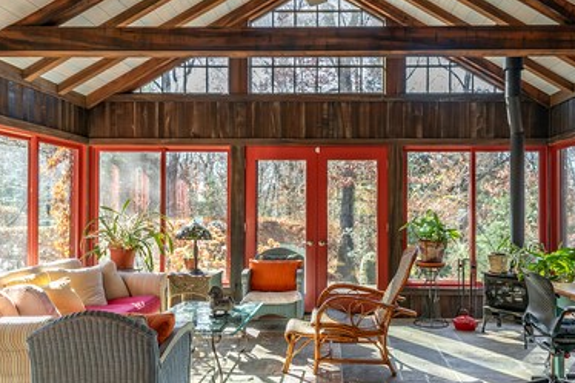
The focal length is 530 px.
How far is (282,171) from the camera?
6873mm

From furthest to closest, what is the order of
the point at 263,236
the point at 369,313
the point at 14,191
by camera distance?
1. the point at 263,236
2. the point at 14,191
3. the point at 369,313

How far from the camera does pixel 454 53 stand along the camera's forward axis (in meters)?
4.61

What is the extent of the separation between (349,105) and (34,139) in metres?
3.67

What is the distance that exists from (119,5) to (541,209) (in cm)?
542

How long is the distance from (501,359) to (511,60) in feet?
10.5

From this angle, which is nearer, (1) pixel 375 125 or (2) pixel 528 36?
(2) pixel 528 36

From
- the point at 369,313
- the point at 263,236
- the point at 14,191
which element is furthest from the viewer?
the point at 263,236

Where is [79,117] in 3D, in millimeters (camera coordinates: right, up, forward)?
(-2583, 921, 6908)

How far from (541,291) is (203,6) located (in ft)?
15.4

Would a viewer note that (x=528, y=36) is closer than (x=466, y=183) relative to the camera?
Yes

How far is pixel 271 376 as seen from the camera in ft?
14.2

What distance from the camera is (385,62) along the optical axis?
675 centimetres

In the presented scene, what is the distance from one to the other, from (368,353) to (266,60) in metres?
3.85

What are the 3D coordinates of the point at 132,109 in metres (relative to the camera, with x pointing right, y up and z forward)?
(-1.96, 1.04, 7.02)

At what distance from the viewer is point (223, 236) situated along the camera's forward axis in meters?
6.90

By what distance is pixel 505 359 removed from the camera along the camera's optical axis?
471 centimetres

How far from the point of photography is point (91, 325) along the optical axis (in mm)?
2381

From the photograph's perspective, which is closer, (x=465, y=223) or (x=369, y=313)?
(x=369, y=313)

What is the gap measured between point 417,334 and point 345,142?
2.51 m

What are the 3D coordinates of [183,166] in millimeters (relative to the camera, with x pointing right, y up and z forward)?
(-1321, 316, 7015)

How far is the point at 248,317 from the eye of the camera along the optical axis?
435 cm

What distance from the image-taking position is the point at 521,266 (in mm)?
5526
